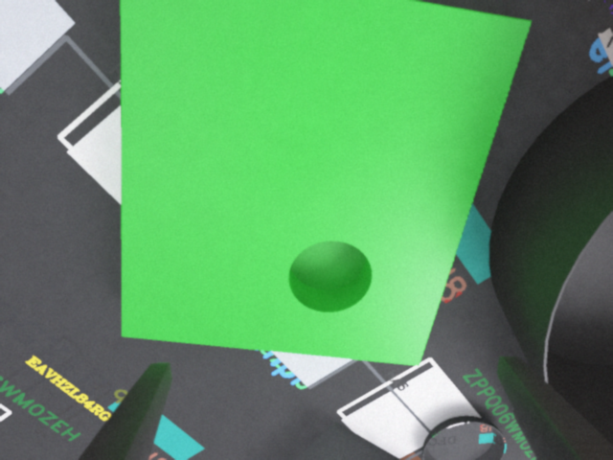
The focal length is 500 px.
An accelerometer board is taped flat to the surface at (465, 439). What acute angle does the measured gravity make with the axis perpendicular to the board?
0°
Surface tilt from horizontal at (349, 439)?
90°
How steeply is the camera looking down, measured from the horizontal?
64°
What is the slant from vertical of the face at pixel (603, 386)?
6°
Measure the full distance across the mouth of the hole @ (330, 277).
5 cm
